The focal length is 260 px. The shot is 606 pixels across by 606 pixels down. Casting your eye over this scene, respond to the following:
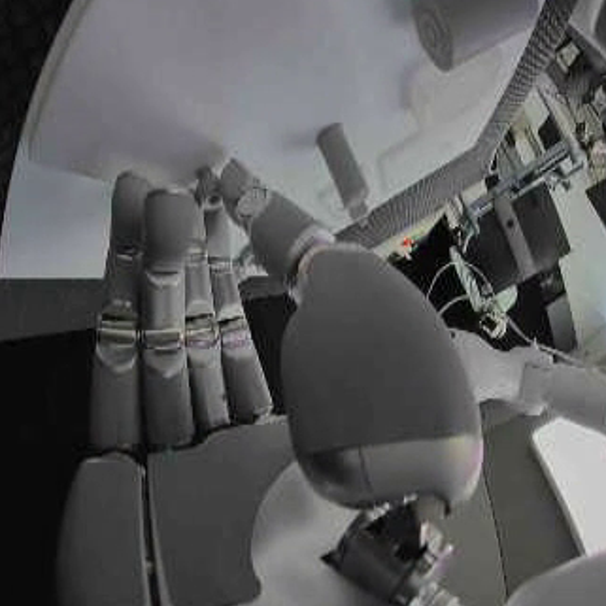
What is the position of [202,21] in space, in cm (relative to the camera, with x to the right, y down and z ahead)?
(-2.7, -6.4, 5.1)

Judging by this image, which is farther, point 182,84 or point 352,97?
point 352,97

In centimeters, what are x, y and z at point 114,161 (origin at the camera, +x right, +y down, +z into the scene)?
(-7.3, -4.3, 7.5)

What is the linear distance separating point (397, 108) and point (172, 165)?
5.48 inches

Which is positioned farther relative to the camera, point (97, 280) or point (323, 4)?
point (97, 280)

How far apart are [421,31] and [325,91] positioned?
5.2 cm

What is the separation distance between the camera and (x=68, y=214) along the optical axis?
0.301 ft

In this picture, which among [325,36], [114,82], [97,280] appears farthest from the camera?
[97,280]

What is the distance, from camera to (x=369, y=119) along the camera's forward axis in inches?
5.52

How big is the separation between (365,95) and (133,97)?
0.112 metres

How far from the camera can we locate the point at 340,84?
0.336 feet

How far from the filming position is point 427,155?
255mm

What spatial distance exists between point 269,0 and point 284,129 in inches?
2.34

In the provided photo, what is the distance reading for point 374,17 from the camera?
7.4cm

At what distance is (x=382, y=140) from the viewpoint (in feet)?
0.571

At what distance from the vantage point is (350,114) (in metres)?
0.127

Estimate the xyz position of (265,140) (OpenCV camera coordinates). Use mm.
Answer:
(-18, -64, 115)

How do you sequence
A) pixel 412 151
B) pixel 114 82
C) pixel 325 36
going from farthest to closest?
pixel 412 151
pixel 325 36
pixel 114 82

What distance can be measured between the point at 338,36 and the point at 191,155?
2.93 inches

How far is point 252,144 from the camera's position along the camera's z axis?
4.42 inches

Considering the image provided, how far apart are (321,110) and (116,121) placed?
0.094 metres

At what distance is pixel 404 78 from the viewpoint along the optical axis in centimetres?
11.6

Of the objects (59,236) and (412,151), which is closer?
(59,236)
